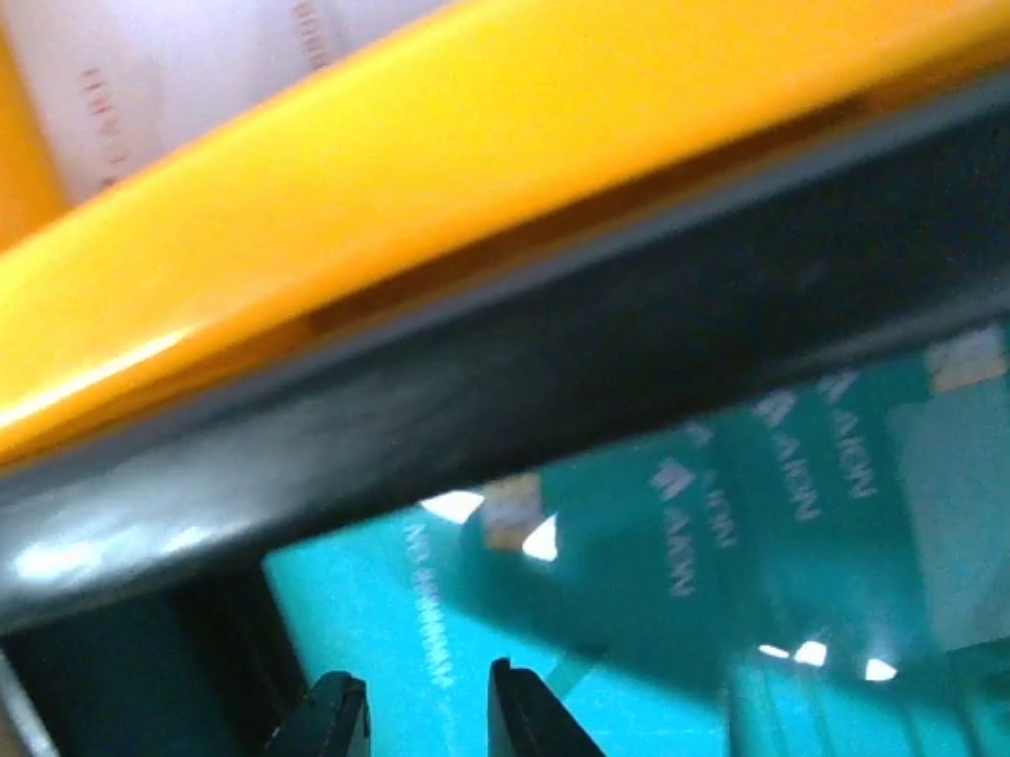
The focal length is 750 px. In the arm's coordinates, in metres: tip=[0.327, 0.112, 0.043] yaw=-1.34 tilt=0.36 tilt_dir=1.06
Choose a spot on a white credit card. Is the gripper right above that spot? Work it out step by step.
White credit card: at (129, 70)
Spot straight below the gripper: (462, 643)
Error right in the image ≈ -0.047 m
Error up in the image ≈ 0.083 m
Image right, in the arm's axes = (cos(yaw), sin(yaw)) = (cos(-1.34), sin(-1.34)) = (0.229, -0.973)
Image up, in the arm's axes = (-sin(yaw), cos(yaw)) = (0.973, 0.229)
Move = error right * image right + error up * image up = -0.047 * (0.229, -0.973) + 0.083 * (0.973, 0.229) = (0.070, 0.065) m
Target = tip + move = (0.327, 0.112) + (0.070, 0.065) = (0.397, 0.177) m
Length of the move = sqrt(0.070^2 + 0.065^2) = 0.096 m
Lined up (within 0.02 m)? 0.096 >= 0.02, so no
